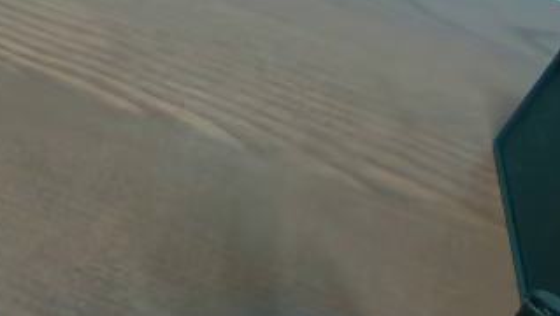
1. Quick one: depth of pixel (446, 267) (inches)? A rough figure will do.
12 in.
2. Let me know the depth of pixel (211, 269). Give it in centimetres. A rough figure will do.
27 cm.
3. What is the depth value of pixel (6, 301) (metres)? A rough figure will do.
0.23 m.
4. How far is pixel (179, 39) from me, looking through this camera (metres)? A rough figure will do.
0.38 m.
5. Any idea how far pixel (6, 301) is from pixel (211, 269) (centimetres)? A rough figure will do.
9 cm.
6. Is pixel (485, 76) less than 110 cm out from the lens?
Yes.
